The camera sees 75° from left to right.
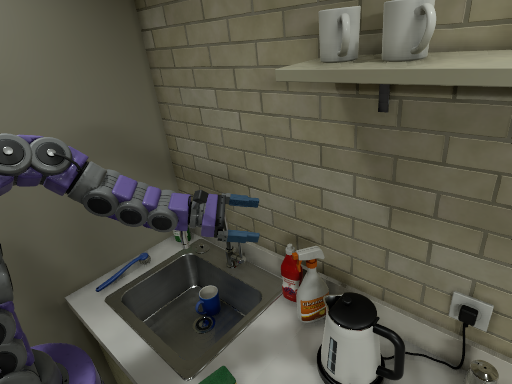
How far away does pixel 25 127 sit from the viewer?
107.3 cm

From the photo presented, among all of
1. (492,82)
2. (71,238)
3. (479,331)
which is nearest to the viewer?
(492,82)

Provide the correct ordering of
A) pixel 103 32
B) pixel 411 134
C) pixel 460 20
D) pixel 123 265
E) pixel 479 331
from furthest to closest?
pixel 123 265 > pixel 103 32 > pixel 479 331 > pixel 411 134 > pixel 460 20

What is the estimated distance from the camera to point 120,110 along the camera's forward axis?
1.288m

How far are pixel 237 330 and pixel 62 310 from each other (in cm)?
74.2

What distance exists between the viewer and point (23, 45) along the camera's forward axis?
40.16 inches

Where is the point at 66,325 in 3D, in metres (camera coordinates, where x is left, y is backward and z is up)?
(0.762, -1.328, -0.537)

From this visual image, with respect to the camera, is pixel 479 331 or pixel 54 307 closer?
pixel 479 331

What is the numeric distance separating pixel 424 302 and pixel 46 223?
4.124 feet

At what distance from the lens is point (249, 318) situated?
43.43 inches

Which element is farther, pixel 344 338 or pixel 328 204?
pixel 328 204

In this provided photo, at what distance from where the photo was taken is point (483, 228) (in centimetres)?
71.9

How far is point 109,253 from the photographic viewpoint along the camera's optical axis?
54.88 inches

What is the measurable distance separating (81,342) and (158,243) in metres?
0.507

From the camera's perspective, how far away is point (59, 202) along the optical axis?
1202 millimetres

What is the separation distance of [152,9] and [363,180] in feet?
3.119

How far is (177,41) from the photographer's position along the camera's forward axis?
1.156 meters

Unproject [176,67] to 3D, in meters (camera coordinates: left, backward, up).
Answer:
(0.293, -1.220, 0.460)

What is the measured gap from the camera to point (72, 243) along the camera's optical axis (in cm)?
127.0

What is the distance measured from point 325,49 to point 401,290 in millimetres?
682

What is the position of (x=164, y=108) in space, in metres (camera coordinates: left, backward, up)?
(0.382, -1.381, 0.349)

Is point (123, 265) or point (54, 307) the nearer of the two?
point (54, 307)

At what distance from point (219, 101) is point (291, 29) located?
0.377 m
